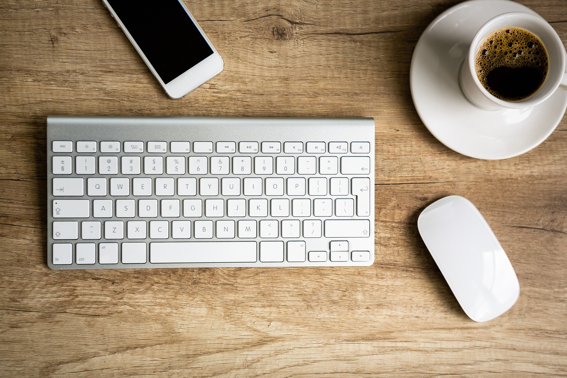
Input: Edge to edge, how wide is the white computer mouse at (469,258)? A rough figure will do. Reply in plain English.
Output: Roughly 6cm.
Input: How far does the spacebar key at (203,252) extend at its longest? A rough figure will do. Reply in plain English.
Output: close to 9cm
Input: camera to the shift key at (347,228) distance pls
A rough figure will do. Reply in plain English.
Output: Its depth is about 38cm.
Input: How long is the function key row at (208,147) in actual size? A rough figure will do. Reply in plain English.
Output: About 27cm, I think.
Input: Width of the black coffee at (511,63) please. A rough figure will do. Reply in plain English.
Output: I'd say 6cm.
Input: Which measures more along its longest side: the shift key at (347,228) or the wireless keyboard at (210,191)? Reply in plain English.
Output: The wireless keyboard is bigger.
